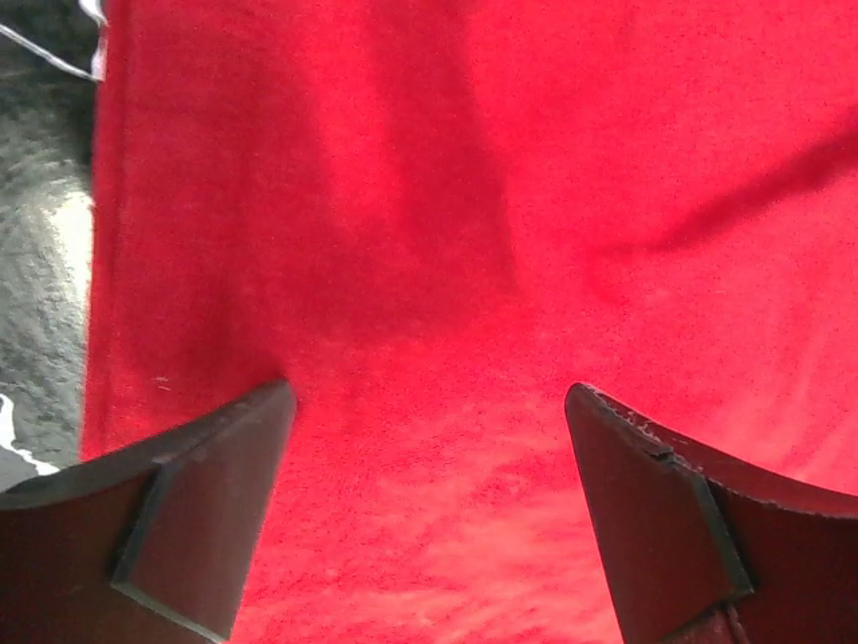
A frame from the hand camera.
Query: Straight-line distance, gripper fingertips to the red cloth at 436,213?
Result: 2 in
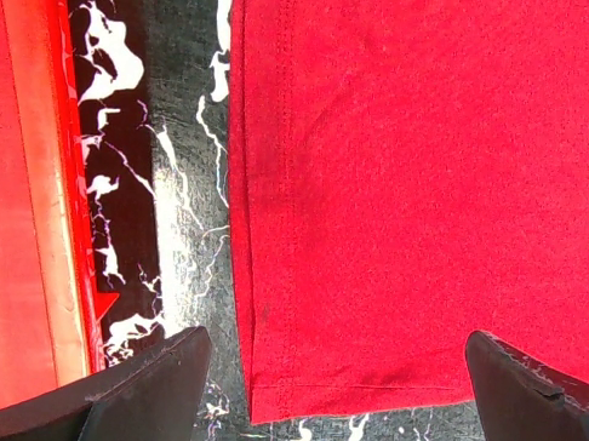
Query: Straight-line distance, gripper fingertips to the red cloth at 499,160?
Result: 7 in
